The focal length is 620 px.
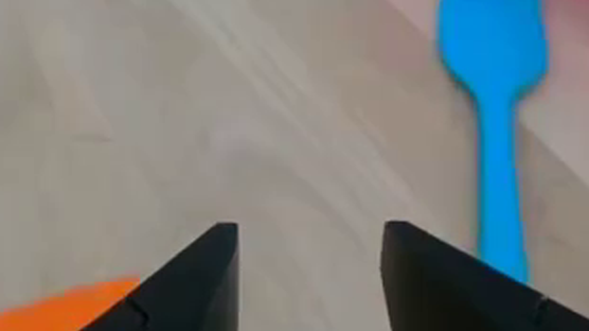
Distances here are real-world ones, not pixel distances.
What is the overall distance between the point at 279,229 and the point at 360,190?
3.0cm

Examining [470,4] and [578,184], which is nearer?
[578,184]

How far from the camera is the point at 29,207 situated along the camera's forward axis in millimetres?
209

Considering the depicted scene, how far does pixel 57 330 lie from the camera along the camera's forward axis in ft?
0.592

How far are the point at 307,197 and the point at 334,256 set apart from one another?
0.075 feet

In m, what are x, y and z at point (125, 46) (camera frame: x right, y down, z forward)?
(-0.071, -0.050, 0.252)

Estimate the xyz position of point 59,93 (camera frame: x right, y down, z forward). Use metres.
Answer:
(-0.095, -0.029, 0.239)

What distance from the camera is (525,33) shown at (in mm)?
234

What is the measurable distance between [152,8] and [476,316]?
0.744 feet

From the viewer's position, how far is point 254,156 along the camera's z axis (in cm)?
21.4

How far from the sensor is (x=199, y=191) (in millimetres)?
208

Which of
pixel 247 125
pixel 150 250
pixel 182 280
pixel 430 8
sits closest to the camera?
pixel 182 280

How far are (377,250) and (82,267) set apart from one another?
0.308ft

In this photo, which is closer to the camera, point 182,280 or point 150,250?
point 182,280

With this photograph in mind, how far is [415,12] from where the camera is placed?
9.84 inches

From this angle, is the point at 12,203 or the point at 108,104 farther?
the point at 108,104

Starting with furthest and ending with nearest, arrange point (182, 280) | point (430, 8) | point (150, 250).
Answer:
point (430, 8) > point (150, 250) > point (182, 280)

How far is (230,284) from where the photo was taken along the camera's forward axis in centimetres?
8.8

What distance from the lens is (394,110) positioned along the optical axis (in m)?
0.222

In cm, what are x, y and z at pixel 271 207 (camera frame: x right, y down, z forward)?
(-0.8, 1.4, 20.2)

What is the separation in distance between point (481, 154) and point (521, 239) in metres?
0.032

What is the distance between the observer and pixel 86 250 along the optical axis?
198 millimetres

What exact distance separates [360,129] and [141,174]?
79mm
